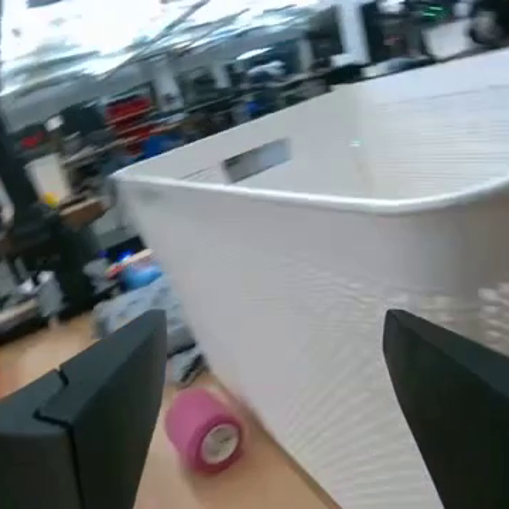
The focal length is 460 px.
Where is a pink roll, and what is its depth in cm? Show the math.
Pixel: (204, 430)
Edges: (172, 401), (232, 461)
Apparent span = √((232 - 172)² + (461 - 401)²) = 85 px
Real span ≈ 6.4 cm
Distance from the camera = focal length · real span / apparent span = 460 · 6.4 / 85 = 34.6 cm
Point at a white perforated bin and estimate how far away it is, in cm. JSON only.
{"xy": [474, 202], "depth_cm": 10.0}
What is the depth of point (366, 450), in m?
0.20
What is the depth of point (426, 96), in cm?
44.0
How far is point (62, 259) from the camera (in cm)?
74.0
